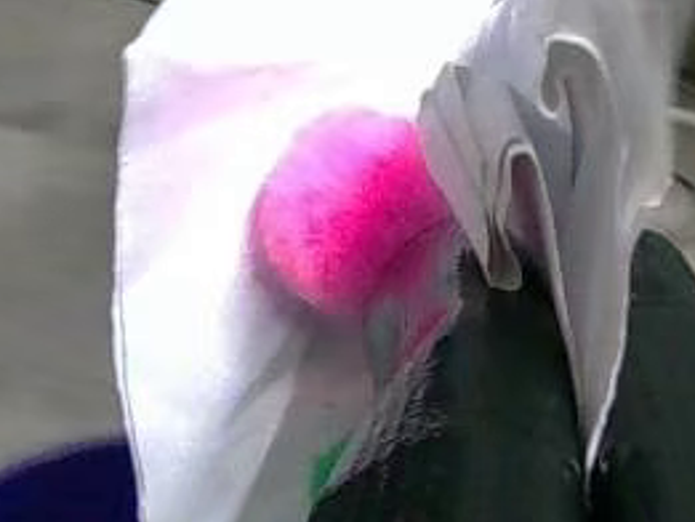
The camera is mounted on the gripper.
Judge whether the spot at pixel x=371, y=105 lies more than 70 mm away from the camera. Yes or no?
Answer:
yes
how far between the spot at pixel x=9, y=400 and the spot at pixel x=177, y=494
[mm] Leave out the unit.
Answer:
889
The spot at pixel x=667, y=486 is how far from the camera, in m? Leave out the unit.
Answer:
0.060
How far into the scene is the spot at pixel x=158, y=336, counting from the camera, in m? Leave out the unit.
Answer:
0.115
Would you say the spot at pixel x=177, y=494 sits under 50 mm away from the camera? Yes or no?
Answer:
no
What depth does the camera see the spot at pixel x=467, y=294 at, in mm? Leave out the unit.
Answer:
84
